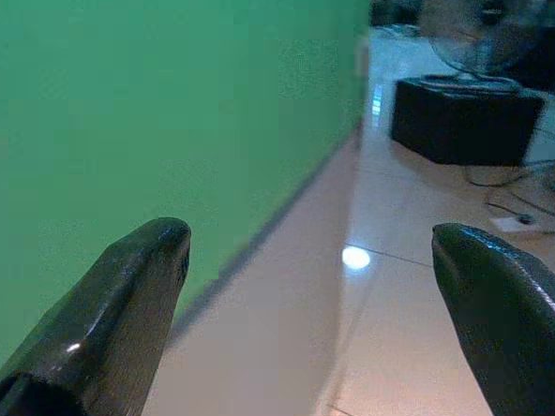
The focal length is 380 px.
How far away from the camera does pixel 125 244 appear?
8.0 cm

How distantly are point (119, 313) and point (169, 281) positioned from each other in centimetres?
2.3

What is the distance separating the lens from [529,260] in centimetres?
7.2

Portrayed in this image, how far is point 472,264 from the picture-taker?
8.2 cm

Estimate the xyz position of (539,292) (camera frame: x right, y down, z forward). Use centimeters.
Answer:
(4.5, 1.5, 6.5)

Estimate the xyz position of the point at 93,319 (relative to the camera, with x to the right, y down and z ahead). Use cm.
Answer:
(-2.9, 1.8, 6.1)

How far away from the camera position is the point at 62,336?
0.059 metres

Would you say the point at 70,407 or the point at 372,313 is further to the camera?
the point at 372,313

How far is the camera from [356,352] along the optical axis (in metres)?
0.863

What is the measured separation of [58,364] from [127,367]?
1.3cm

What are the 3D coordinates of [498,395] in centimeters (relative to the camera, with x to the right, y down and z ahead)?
(4.3, 3.7, 7.5)

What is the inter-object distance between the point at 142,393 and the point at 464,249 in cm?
7.5

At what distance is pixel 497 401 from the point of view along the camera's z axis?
0.075 m

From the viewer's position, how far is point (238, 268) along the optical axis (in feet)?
0.951

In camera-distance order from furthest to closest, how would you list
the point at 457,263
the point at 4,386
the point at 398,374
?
the point at 398,374
the point at 457,263
the point at 4,386

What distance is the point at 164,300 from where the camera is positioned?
0.085 m

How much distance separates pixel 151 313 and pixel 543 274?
0.074 metres

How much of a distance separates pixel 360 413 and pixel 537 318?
0.821 m

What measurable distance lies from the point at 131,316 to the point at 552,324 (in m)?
0.070

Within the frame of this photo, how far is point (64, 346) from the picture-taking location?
5.8cm

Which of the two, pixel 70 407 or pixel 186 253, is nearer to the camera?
pixel 70 407

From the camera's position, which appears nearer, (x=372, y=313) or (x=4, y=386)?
(x=4, y=386)

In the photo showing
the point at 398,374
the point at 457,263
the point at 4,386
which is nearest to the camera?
the point at 4,386
